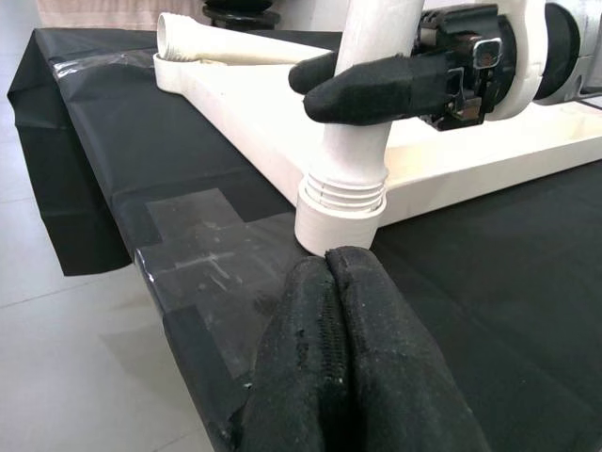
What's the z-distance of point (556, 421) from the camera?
The depth is 169 millimetres.
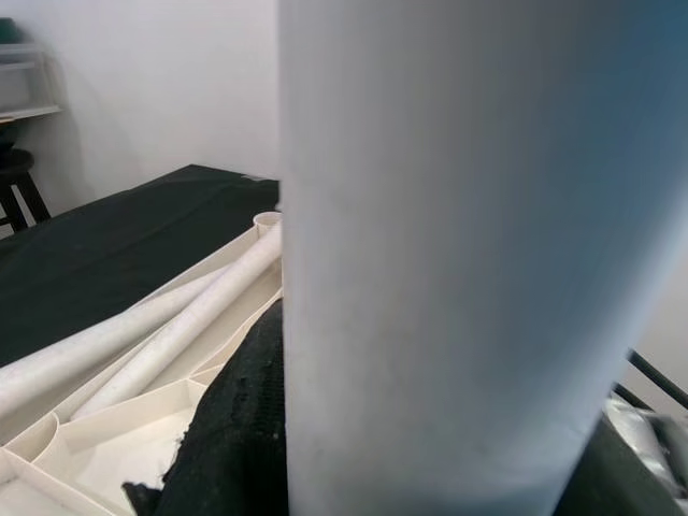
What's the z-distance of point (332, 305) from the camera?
The depth is 60 millimetres.
